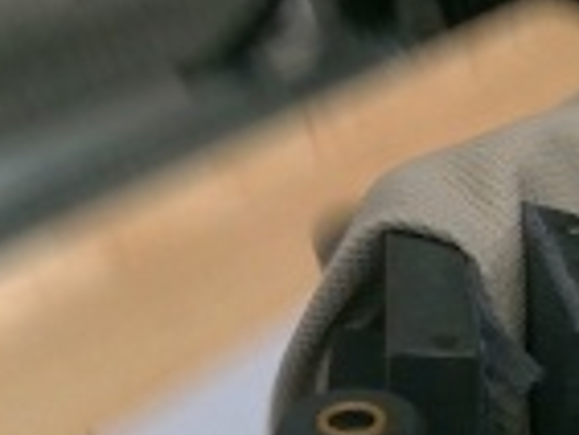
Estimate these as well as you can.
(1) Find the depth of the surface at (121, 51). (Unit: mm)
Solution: The camera is 1676 millimetres from the surface at (121, 51).
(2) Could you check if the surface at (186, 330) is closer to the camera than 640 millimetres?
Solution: yes
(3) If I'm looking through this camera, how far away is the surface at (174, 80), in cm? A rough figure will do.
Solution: 164 centimetres from the camera.
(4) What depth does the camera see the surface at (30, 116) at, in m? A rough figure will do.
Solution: I'd say 1.54 metres.
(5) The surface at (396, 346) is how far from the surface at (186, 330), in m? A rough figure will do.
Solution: Straight line: 0.30 metres.
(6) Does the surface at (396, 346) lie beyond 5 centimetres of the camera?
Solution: yes
